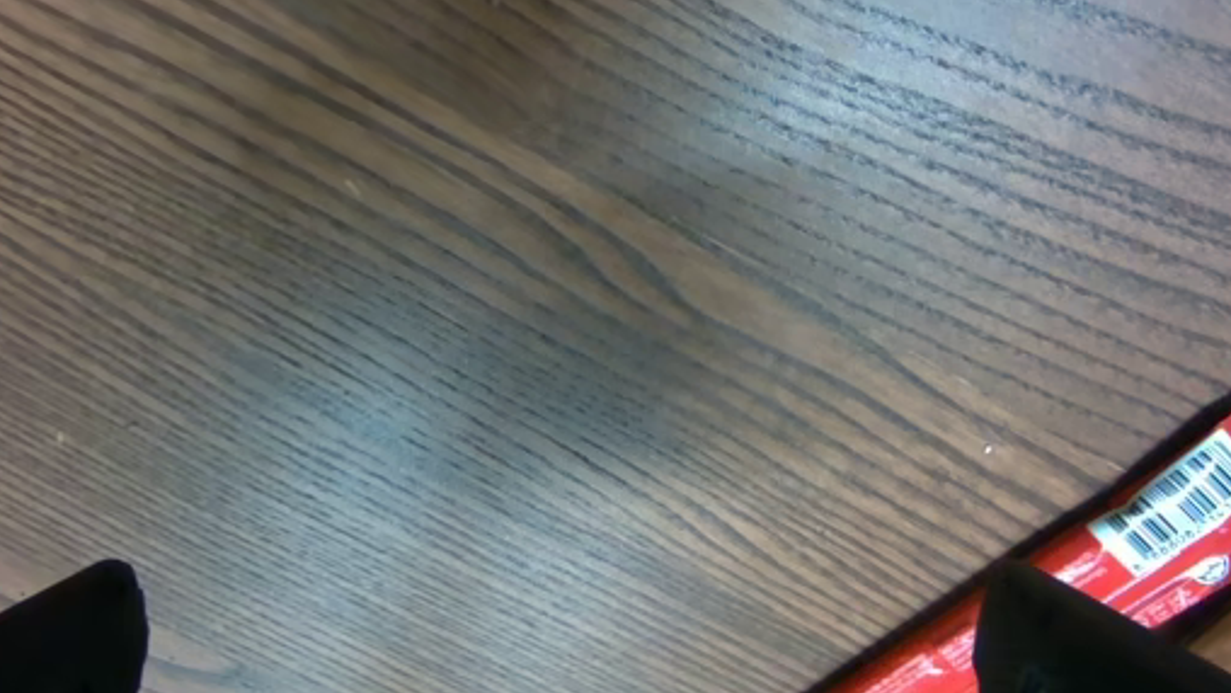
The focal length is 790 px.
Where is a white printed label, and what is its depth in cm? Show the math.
Position in the image: (1210, 483)
Edges: (1159, 476), (1202, 534)
Size in the image = sqrt((1202 - 1159)^2 + (534 - 476)^2) = 72 px
True size ≈ 1.5 cm
Depth = focal length * true size / size in the image = 790 * 1.5 / 72 = 16.5 cm
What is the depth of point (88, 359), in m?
0.183
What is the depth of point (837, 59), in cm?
14.7
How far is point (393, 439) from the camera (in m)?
0.184
